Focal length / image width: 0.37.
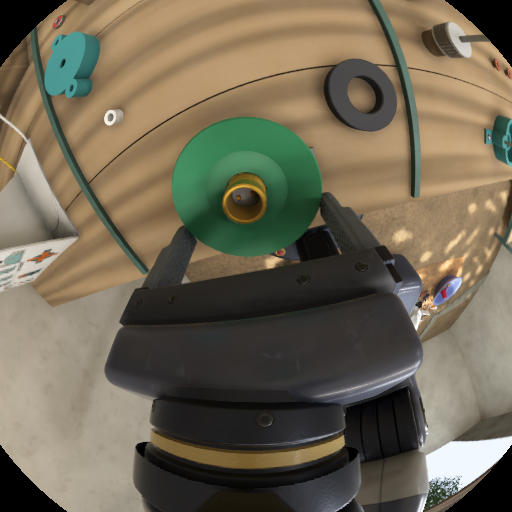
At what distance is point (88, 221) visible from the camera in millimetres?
193

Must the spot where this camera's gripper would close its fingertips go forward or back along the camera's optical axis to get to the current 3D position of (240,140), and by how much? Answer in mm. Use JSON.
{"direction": "back", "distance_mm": 40}

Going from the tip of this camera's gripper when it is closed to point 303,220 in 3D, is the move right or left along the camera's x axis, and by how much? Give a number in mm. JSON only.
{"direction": "right", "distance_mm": 40}

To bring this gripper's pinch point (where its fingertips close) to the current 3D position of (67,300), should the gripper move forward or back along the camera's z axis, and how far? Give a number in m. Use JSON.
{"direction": "forward", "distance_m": 0.184}

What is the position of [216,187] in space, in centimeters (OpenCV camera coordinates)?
(-3.0, -5.3, 13.9)

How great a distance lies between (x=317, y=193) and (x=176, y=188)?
0.343ft

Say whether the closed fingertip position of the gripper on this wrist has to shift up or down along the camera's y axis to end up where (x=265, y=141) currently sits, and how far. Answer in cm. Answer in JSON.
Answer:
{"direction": "up", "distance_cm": 4.6}

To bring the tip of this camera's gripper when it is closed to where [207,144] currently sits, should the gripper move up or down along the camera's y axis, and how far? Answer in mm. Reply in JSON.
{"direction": "up", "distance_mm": 45}

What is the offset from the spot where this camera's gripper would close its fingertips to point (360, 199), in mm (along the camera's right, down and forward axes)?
(115, -30, 26)

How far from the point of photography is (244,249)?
0.547ft

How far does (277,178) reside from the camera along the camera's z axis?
134 mm

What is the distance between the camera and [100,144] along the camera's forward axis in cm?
13.3

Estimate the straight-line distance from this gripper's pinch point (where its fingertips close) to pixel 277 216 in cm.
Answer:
2.0

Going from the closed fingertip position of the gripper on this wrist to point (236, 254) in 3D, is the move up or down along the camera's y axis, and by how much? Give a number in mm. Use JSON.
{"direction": "down", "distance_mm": 29}

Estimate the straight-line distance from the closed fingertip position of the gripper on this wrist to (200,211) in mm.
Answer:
43

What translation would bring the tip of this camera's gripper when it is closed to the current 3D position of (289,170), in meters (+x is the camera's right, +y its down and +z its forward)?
(0.027, -0.031, -0.025)

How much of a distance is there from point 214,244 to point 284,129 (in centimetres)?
10.7

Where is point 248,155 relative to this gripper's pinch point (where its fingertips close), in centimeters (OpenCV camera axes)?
(-0.3, -4.1, -3.0)

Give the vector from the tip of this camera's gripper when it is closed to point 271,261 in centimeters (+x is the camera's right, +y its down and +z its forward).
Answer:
(10.7, 6.8, 113.9)

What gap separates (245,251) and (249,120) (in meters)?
0.106
